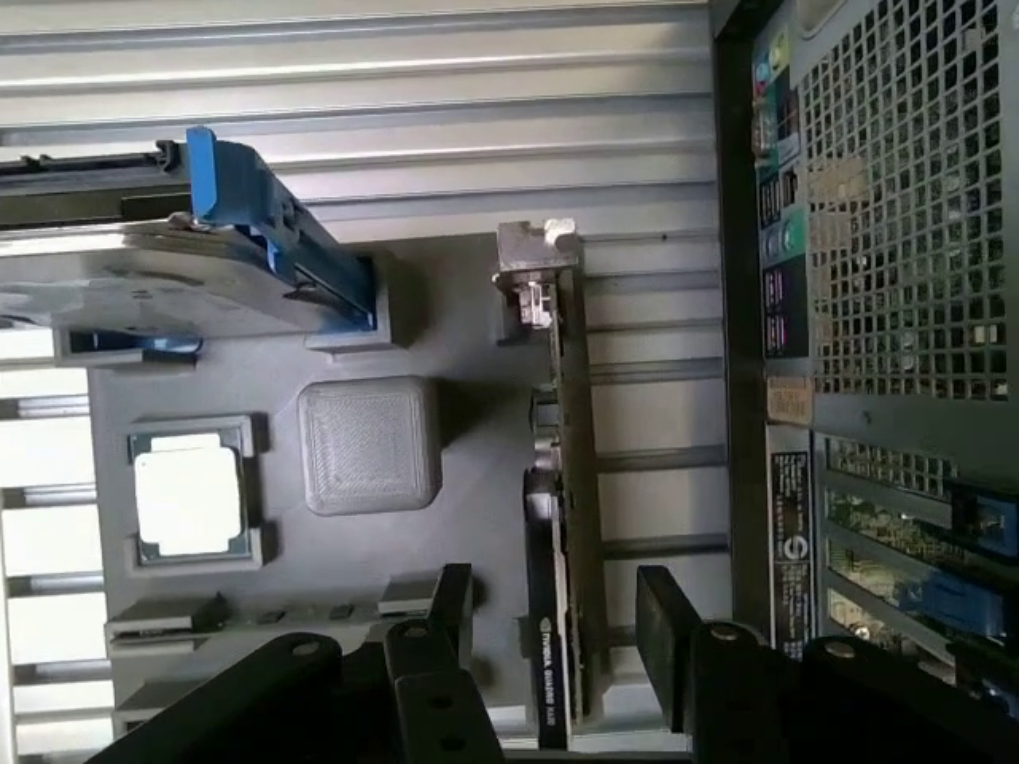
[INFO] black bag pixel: black bag not found
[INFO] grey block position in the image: column 368, row 446
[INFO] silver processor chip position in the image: column 191, row 494
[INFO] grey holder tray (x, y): column 462, row 333
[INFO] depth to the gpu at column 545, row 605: 20.0 centimeters
